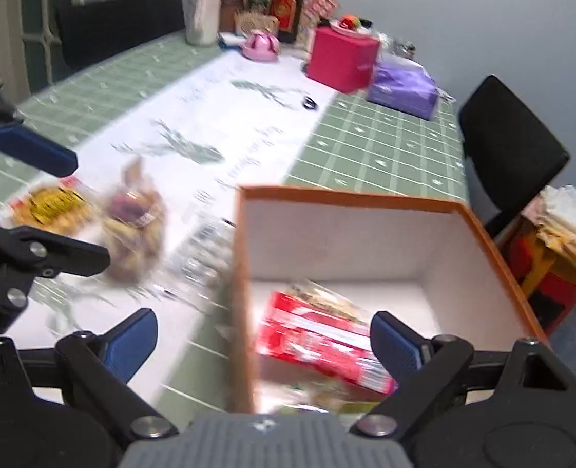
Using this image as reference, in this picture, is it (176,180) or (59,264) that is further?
(176,180)

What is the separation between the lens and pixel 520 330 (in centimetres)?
24.8

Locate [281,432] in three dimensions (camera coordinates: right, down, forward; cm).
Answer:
(-0.1, 3.2, 5.6)

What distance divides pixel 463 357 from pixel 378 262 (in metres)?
0.300

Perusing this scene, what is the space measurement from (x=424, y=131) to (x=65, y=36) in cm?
81.8

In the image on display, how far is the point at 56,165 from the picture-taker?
6.98 inches

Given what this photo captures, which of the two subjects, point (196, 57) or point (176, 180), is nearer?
point (176, 180)

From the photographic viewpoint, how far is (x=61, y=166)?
0.180 m

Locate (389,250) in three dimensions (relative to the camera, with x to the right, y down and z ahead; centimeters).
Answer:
(10.0, 1.7, 36.9)

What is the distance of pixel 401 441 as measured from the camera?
0.056 m

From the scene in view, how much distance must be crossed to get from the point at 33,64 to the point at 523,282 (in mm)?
2264

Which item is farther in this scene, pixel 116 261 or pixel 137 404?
pixel 116 261

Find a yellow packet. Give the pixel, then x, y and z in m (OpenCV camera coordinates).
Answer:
(53, 206), at (-0.246, -0.028, 0.352)

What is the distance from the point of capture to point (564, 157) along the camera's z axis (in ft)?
1.653

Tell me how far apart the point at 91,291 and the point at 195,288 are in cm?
10.0

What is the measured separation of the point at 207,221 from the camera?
42.3cm

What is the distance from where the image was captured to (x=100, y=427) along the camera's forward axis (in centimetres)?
5.2

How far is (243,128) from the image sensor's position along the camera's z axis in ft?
1.943
